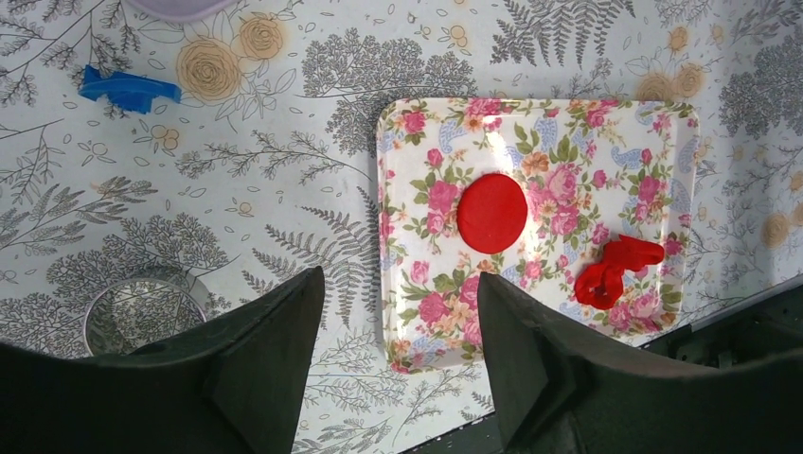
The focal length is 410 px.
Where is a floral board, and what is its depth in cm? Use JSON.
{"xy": [595, 155], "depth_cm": 35.2}
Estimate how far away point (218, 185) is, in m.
0.28
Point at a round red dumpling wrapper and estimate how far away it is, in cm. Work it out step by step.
Location: (491, 207)
Opposite edges: (464, 241), (519, 186)
Size in pixels = sqrt((519 - 464)^2 + (241 - 186)^2) = 78 px
Physical size: about 6.4 cm
Depth = focal length * physical size / size in pixels = 410 * 6.4 / 78 = 33.6 cm
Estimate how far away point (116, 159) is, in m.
0.26
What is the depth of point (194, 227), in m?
0.28
